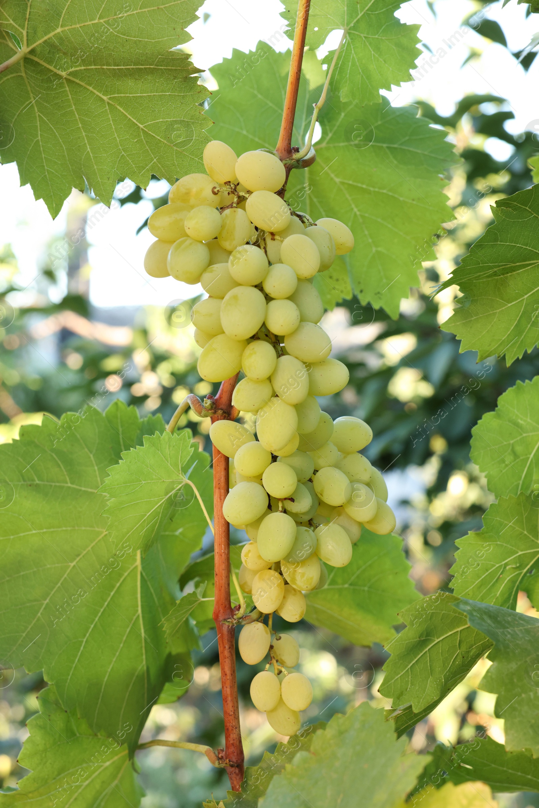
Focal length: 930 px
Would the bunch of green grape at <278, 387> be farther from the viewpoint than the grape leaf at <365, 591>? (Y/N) N
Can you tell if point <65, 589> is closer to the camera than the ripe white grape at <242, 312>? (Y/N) N
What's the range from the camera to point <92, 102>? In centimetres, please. 44.4 centimetres
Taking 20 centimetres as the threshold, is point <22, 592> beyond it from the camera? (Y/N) Y
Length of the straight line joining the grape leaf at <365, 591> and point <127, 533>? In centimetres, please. 15.3 centimetres
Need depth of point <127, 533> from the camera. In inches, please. 17.3 inches
